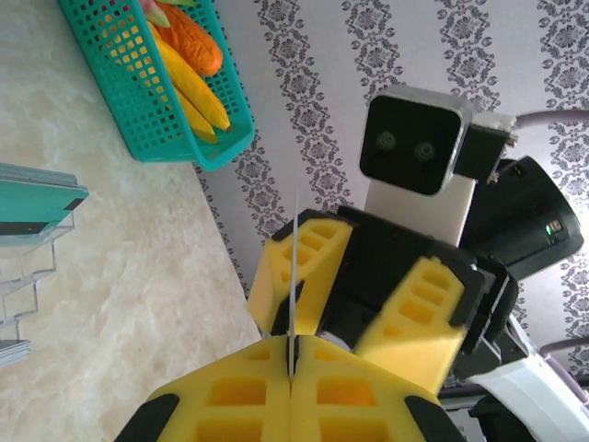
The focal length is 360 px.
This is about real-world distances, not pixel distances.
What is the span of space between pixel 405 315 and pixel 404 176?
2.74 inches

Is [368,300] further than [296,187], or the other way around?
[296,187]

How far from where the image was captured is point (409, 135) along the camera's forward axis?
0.529ft

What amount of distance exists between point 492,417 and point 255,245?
48.7 centimetres

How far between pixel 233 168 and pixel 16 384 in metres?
0.495

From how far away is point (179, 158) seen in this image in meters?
0.449

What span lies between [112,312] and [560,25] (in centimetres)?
71.7

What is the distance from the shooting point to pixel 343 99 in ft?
2.041

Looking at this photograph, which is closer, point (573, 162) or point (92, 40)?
point (92, 40)

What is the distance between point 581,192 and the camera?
1.922 feet

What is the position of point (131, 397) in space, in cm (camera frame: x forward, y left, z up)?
(37.7, 16.5, -18.2)

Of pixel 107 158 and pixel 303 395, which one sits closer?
pixel 303 395

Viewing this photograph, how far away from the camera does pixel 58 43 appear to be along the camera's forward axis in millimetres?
393

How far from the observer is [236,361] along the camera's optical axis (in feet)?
0.252

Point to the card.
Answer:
(294,267)

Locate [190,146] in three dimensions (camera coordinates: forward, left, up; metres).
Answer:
(0.419, 0.114, 0.089)

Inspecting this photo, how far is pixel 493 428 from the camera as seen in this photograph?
16.31 inches

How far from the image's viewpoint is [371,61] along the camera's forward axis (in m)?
0.594
